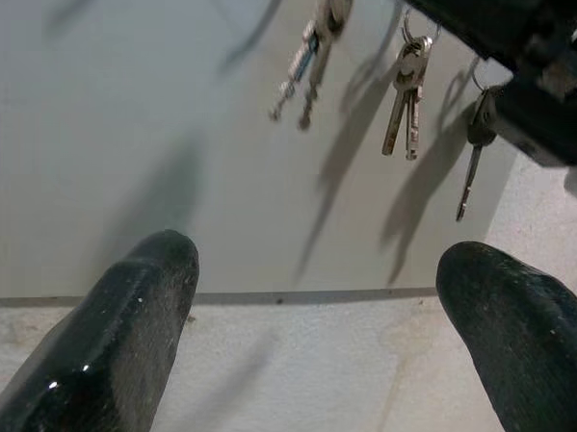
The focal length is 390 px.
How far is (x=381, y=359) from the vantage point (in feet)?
0.964

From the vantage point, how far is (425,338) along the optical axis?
1.003 ft

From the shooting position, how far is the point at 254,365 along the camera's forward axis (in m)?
0.245

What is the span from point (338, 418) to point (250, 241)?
179 mm

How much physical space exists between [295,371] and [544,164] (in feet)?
0.672

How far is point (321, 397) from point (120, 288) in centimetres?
25.1

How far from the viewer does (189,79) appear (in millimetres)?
166

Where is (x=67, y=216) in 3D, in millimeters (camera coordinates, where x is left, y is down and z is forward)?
(94, 0, 167)

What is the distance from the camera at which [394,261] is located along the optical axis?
0.842 ft

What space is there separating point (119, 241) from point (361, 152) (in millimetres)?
131

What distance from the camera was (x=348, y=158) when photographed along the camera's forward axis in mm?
212

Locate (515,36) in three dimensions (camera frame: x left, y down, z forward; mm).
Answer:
(-57, -45, 97)

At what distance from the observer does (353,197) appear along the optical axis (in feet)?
0.732

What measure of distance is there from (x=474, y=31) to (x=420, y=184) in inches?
5.58

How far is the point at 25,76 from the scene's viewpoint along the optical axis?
14.5 cm

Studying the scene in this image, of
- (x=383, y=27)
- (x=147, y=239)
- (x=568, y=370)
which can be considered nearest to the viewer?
(x=568, y=370)

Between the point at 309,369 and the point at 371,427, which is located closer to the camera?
the point at 309,369

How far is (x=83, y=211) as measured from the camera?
0.169 metres

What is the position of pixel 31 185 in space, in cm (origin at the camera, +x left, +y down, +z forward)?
(10.3, -1.2, 15.8)

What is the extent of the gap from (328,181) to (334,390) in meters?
0.164

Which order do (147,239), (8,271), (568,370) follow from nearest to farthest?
(568,370) → (147,239) → (8,271)

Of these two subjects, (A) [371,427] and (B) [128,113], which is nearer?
(B) [128,113]

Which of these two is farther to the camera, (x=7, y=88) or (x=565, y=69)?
(x=7, y=88)
